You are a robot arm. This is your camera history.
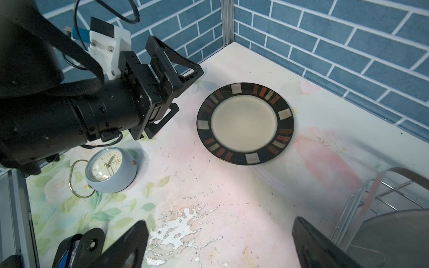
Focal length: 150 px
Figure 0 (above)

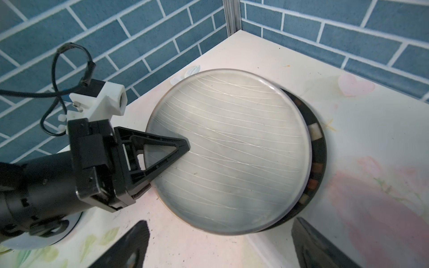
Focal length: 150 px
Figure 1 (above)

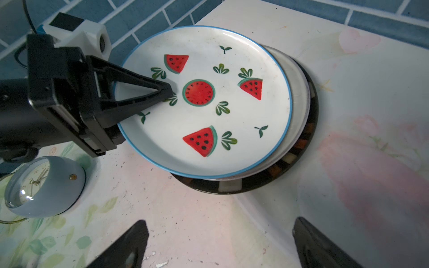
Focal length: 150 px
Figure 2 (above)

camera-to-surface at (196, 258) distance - 17.0 cm
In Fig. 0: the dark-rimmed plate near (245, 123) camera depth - 36.8 cm
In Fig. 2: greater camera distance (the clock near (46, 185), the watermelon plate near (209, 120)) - the clock
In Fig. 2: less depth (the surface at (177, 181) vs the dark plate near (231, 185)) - the dark plate near (231, 185)
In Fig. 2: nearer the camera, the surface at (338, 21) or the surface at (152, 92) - the surface at (152, 92)
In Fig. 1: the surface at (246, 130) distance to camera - 21.3 cm
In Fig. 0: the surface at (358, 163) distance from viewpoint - 31.1 cm
